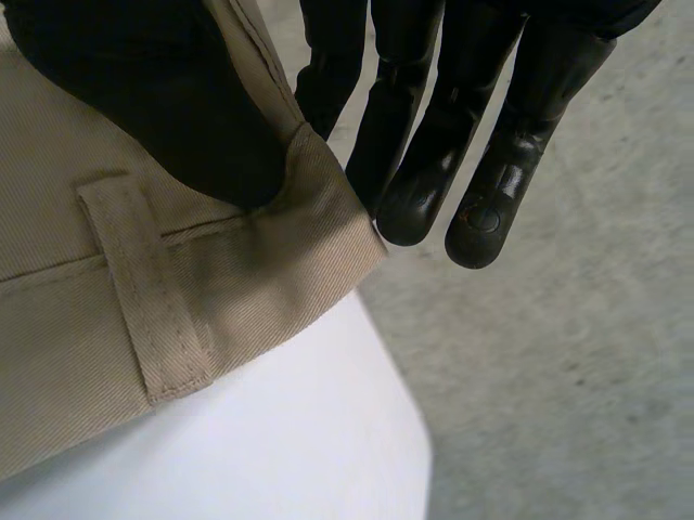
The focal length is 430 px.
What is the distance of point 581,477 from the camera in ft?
1.824

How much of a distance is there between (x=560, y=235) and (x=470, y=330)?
16.3 centimetres

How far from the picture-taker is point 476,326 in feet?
1.831

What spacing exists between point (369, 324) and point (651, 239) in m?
0.351

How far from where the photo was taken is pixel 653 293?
1.629 ft

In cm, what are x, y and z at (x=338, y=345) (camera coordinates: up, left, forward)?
(-9.9, 0.5, 48.0)

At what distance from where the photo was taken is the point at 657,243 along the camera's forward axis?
1.596ft

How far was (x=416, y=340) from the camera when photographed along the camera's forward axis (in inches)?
22.92

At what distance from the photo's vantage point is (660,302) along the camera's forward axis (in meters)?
0.497

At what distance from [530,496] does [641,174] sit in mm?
441

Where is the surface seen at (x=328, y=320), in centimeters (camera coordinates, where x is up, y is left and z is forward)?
(-7.1, 1.7, 48.1)

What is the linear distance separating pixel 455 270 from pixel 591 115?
23.6 centimetres

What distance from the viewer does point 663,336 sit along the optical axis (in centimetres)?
50.1

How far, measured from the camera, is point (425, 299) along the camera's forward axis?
0.569m

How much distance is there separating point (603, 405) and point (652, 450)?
0.078 metres

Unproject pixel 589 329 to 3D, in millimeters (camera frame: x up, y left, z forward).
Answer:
(-90, -303, 522)

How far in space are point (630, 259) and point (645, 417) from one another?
201 millimetres

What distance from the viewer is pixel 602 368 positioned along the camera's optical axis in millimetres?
526
